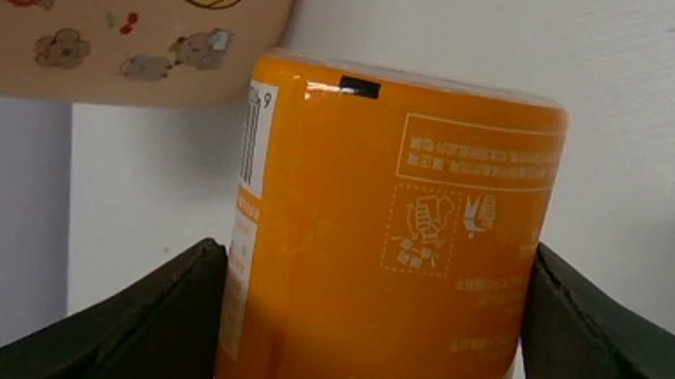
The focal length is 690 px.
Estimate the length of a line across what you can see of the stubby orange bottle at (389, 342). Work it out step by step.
True span ≈ 5.5 cm
Endpoints: (225, 315), (512, 363)
Span in the image = sqrt((512 - 225)^2 + (363 - 315)^2) = 291 px
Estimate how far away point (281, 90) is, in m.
0.117
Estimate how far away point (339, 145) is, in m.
0.112
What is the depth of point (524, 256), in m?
0.127
